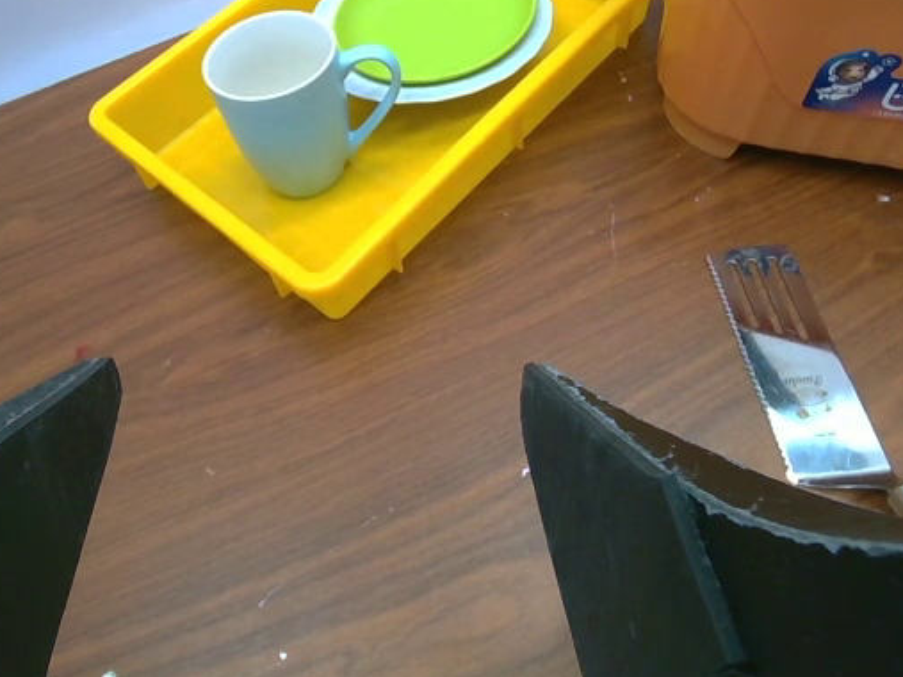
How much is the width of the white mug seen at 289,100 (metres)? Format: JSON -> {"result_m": 0.114}
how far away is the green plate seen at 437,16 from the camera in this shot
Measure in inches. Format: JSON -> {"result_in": 20.2}
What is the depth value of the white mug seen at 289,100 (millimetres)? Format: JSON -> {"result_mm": 400}
